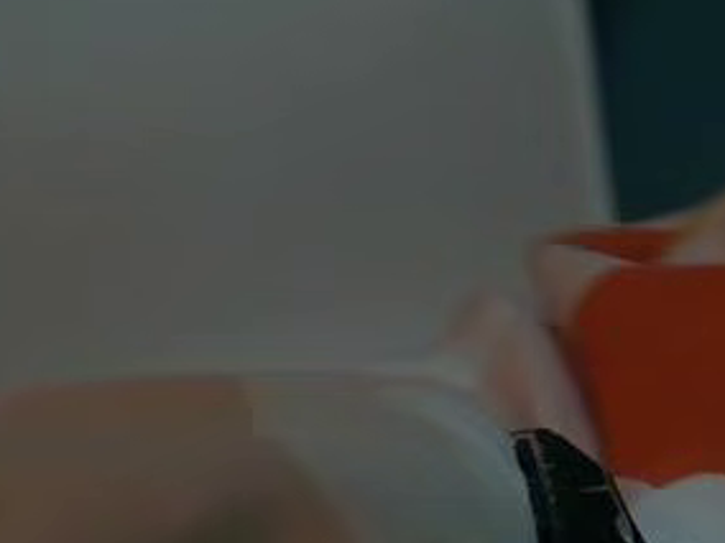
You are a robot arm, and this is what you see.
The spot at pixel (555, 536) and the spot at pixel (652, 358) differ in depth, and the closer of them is the spot at pixel (555, 536).
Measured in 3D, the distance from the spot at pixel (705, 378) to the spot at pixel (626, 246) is three centimetres.
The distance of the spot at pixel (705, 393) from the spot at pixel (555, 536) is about five centimetres.
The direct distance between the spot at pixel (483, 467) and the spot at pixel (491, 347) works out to four centimetres.
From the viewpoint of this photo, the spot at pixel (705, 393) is eleven centimetres away.
